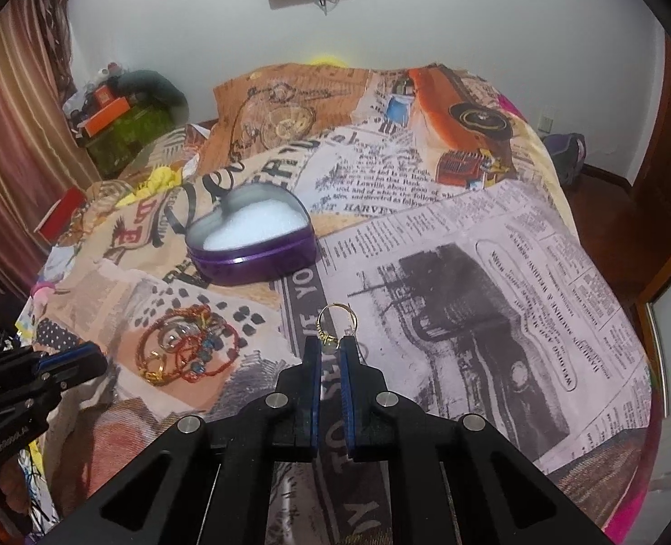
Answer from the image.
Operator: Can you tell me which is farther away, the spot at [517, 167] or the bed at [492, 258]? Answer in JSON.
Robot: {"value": "spot at [517, 167]"}
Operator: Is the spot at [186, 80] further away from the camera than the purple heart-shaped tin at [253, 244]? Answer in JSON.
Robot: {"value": true}
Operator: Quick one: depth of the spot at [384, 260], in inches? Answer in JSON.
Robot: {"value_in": 8.1}
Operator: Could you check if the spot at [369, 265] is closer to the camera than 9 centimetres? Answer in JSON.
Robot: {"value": false}
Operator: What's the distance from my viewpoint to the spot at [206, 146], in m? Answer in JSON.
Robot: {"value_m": 0.613}
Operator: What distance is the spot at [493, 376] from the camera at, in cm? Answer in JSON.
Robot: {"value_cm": 12.6}
